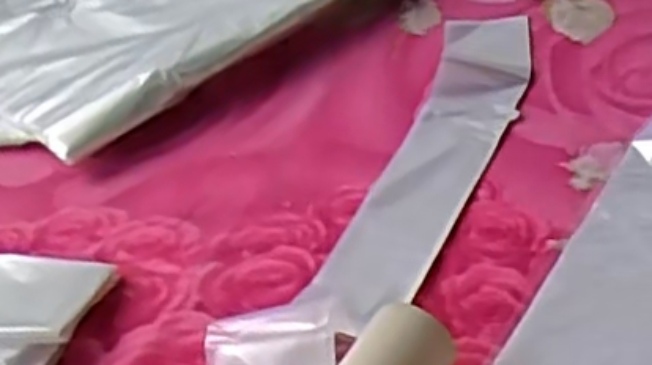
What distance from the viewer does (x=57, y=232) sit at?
21.29 inches

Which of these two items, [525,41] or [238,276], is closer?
[238,276]

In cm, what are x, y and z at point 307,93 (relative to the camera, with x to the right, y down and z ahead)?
(-1.1, -5.5, 59.7)

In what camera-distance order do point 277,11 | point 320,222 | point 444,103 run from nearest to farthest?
point 320,222
point 444,103
point 277,11

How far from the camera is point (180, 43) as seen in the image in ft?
1.99

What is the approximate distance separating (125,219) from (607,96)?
0.28m

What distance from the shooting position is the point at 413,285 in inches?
18.06

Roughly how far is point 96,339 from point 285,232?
10.4 cm

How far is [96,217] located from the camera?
543 mm

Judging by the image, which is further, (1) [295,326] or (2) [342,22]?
(2) [342,22]

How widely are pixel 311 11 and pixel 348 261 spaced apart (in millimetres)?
211

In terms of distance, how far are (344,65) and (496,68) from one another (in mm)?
101

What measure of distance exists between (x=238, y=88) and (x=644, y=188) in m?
0.26

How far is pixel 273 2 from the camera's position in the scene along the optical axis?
637 millimetres

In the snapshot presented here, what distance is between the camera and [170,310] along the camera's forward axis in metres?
0.47

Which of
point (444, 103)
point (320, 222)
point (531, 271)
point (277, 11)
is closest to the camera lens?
point (531, 271)

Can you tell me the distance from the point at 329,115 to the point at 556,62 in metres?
0.15

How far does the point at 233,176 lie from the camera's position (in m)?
0.54

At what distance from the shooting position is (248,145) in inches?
22.28

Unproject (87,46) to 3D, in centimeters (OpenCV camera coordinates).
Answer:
(-16.3, -9.4, 68.6)

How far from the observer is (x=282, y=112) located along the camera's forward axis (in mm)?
584

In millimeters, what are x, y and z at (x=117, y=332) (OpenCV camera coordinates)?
(-97, 70, 473)

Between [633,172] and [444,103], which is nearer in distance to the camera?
[633,172]
